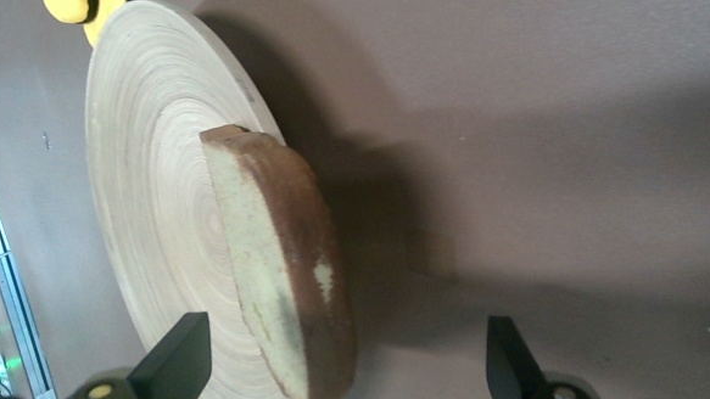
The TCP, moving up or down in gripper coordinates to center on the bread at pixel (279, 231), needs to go 3.3 cm up.
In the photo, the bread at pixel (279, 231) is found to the left of the gripper.
